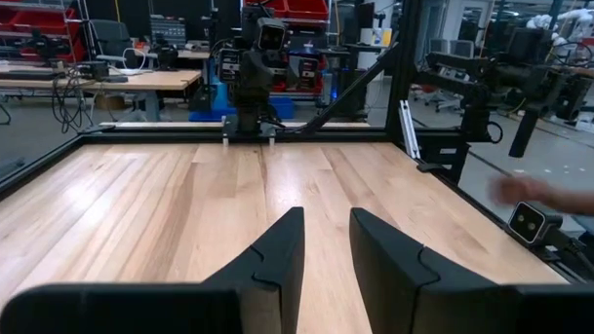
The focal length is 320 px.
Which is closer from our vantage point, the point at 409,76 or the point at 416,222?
the point at 416,222

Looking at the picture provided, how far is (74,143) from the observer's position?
68.1cm

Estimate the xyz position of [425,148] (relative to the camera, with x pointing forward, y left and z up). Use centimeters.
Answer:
(80.7, -33.1, 4.7)

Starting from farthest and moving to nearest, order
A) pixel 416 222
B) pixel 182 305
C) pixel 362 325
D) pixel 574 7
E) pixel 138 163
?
pixel 574 7, pixel 138 163, pixel 416 222, pixel 362 325, pixel 182 305

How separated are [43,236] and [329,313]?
1.204 feet

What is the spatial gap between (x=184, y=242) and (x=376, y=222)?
35.1 cm

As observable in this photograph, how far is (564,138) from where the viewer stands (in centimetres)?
365.3

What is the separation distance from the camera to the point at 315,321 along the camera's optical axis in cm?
28.7

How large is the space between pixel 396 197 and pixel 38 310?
529mm

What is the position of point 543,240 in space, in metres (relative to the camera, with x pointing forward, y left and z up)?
(0.386, -0.308, -0.091)

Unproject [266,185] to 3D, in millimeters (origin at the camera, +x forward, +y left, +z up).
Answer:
(550, 52, -32)

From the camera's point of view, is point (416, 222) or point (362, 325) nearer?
point (362, 325)

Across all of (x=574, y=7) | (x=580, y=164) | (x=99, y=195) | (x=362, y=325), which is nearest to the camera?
(x=362, y=325)

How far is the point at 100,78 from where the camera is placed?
189.7 cm

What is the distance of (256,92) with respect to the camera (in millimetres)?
714

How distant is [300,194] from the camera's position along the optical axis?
20.75 inches

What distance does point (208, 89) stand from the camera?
8.066 feet

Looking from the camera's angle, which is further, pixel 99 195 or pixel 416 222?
pixel 99 195

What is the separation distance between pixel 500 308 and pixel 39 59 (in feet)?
9.825

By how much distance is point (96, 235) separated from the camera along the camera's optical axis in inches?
15.79

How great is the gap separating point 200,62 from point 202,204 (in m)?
3.483

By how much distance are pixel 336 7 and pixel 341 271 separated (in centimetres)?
401.6

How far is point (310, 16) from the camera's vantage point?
369.8 centimetres
